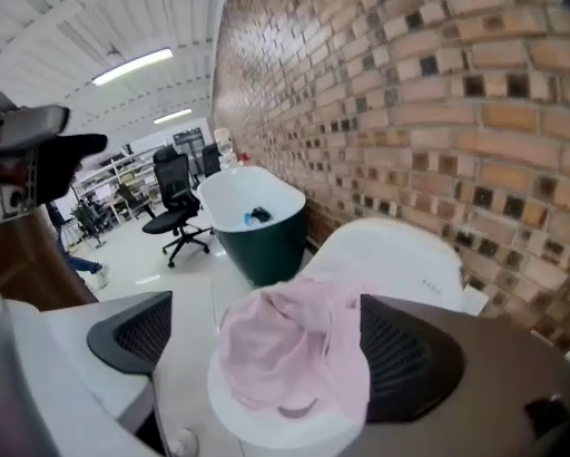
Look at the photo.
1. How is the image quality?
Slightly blurry, with wide-angle distortion
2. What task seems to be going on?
A gripper seems to be handling a pink cloth on a white surface, perhaps as part of doing laundry.
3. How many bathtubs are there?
One
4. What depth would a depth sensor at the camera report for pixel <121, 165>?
Approximately 380 cm
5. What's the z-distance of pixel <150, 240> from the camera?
Approximately 215 cm
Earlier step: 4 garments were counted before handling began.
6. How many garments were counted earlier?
4 garments were counted before handling began.
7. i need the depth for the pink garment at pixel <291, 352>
Approximately 28 cm
